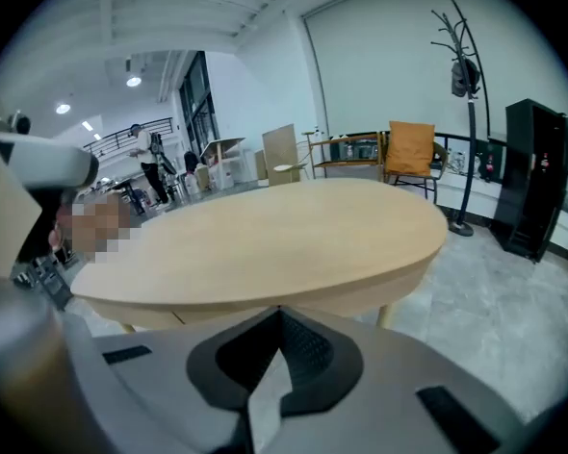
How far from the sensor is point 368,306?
13.6cm

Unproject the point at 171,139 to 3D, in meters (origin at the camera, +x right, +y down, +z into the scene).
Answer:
(-4.063, -3.250, 4.093)

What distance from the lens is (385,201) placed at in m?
0.245

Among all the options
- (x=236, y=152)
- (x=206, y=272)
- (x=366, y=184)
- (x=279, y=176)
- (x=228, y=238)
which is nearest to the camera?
(x=206, y=272)

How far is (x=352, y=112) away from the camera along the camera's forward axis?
4.277 feet

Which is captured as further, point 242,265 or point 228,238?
point 228,238

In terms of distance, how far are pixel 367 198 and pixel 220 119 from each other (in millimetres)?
3595

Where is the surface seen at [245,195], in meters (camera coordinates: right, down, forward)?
(-0.134, -0.109, 0.488)

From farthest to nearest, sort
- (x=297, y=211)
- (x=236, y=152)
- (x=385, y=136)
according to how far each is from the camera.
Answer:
(x=236, y=152)
(x=385, y=136)
(x=297, y=211)

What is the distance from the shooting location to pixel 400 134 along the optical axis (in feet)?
2.976

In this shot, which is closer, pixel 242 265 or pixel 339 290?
pixel 339 290

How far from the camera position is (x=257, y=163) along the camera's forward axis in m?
2.344

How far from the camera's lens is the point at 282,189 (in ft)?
1.560

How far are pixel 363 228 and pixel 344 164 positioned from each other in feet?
4.043

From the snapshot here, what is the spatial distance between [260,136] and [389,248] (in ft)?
8.196

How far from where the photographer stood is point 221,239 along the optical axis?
0.210 meters

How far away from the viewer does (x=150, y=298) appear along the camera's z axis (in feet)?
0.374

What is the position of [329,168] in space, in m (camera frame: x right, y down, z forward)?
(0.548, -0.700, 1.652)

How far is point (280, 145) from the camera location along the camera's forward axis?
1.895 metres

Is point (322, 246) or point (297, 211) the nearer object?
point (322, 246)

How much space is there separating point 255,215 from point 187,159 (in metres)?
5.178

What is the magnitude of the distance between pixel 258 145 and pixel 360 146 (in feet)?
5.055

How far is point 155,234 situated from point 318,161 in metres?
1.685
